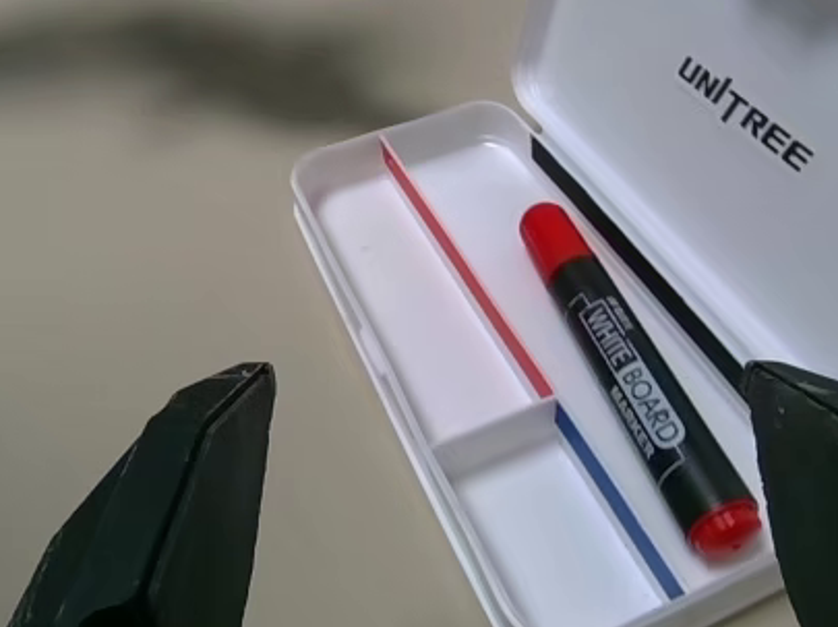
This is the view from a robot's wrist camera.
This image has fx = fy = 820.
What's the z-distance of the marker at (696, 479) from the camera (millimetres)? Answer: Around 184 millimetres.
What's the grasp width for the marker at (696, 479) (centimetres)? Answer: Around 1.6 centimetres.
